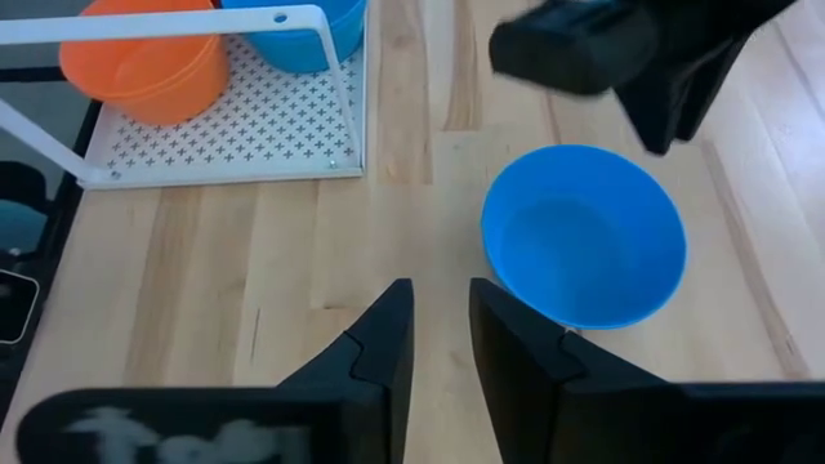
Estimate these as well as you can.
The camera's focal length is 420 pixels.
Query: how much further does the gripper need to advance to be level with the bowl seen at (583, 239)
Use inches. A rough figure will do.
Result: approximately 7 inches
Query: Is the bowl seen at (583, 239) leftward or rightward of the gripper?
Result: right
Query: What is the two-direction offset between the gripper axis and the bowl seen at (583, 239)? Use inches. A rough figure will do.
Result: 4 inches right; 2 inches down
